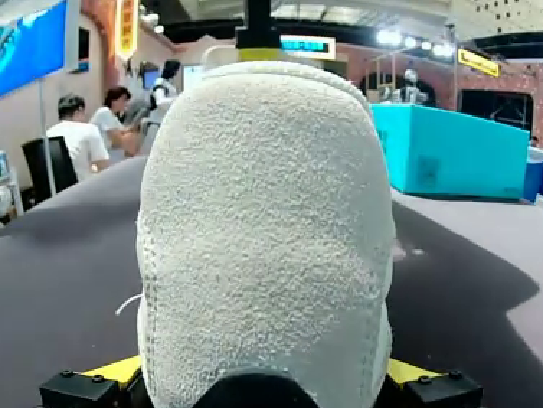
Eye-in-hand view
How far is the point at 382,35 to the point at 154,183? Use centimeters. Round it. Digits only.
726
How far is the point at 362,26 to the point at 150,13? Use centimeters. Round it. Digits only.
458
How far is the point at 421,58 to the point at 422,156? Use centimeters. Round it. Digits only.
659
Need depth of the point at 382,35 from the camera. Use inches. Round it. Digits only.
225
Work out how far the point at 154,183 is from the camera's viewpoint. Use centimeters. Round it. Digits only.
7
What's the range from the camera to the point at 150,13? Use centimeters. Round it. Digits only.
525
